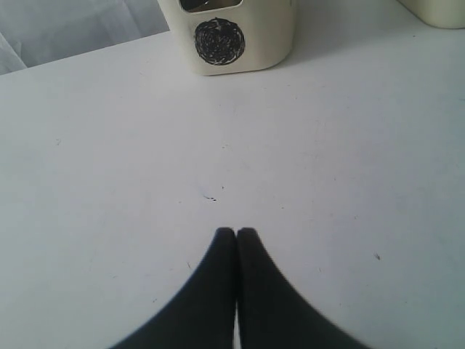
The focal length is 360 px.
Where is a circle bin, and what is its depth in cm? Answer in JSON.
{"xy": [232, 35], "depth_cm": 44.9}
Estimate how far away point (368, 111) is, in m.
0.37
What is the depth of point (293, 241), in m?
0.27
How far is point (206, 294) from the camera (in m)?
0.08
